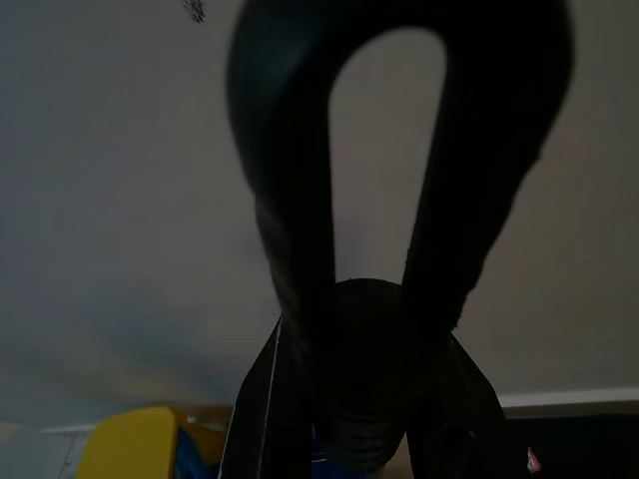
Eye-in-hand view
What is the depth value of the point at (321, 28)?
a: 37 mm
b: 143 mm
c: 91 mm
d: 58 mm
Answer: a: 37 mm
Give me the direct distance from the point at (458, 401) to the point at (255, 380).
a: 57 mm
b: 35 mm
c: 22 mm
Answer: b: 35 mm
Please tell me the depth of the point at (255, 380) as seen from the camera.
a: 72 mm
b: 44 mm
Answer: a: 72 mm
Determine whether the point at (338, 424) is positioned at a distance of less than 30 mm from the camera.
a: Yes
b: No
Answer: b: No
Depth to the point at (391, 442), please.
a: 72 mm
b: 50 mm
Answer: a: 72 mm
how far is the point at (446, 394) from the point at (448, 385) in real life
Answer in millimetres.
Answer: 2 mm
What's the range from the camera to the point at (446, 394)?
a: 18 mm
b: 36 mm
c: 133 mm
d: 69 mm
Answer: d: 69 mm
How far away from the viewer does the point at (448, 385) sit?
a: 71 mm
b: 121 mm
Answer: a: 71 mm
